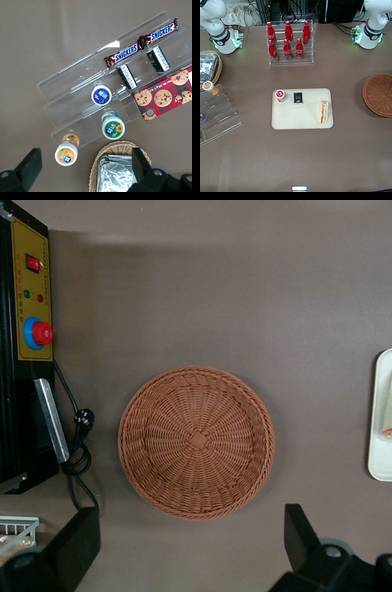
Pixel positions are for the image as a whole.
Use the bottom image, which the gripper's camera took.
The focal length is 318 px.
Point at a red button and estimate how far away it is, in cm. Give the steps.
Location: (41, 333)
Opposite edges: (43, 321), (43, 344)
Apparent size = 344 − 321 = 23 px
Actual size ≈ 4.2 cm
Depth = focal length × actual size ÷ apparent size = 318 × 4.2 ÷ 23 = 58.1 cm
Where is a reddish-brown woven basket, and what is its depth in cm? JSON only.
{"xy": [196, 442], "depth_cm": 63.3}
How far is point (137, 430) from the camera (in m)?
0.613
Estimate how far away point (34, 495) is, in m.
0.671
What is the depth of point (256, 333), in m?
0.620
